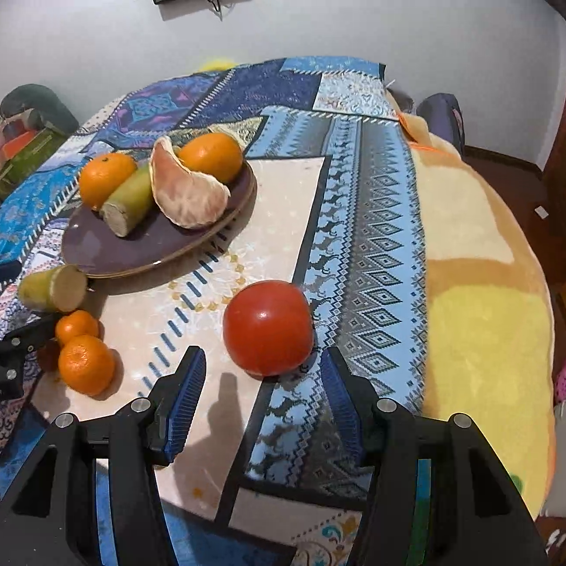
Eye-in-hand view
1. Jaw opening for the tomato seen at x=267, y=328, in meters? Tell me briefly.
Measured across, the tomato seen at x=267, y=328 comes to 0.045 m.
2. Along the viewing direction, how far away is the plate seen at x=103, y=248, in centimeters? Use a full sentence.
The z-distance from the camera to the plate seen at x=103, y=248 is 21.3 cm.
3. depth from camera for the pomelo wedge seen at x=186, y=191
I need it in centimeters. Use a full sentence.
Looking through the camera, the pomelo wedge seen at x=186, y=191 is about 18.5 cm away.
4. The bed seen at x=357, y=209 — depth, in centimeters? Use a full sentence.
In camera coordinates, the bed seen at x=357, y=209 has a depth of 19.1 cm.
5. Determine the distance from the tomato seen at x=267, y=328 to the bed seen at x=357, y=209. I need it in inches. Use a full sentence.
The segment joining the tomato seen at x=267, y=328 and the bed seen at x=357, y=209 has a length of 5.0 in.
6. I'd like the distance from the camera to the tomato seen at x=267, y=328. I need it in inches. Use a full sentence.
The tomato seen at x=267, y=328 appears at a camera distance of 4.7 in.
